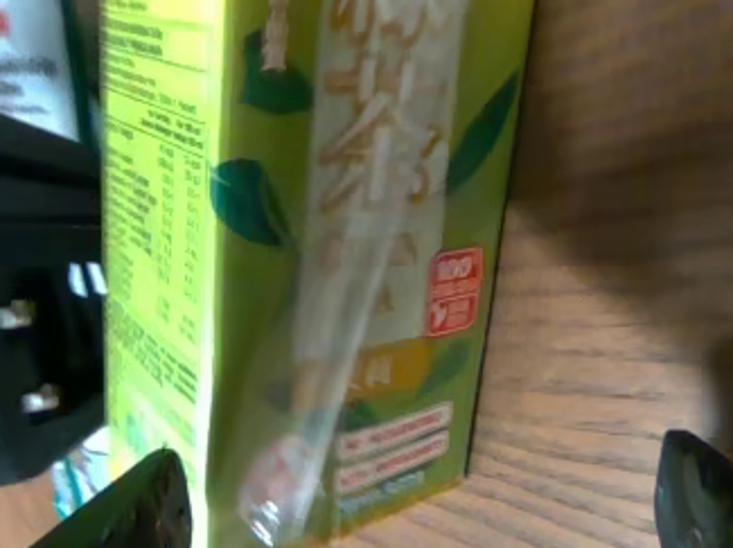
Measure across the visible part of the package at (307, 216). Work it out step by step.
Real span ≈ 6.2 cm
Endpoints: (107, 216), (501, 216)
Apparent span = 501 − 107 = 394 px
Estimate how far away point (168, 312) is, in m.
0.10
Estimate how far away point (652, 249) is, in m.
0.10
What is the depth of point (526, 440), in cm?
12.5
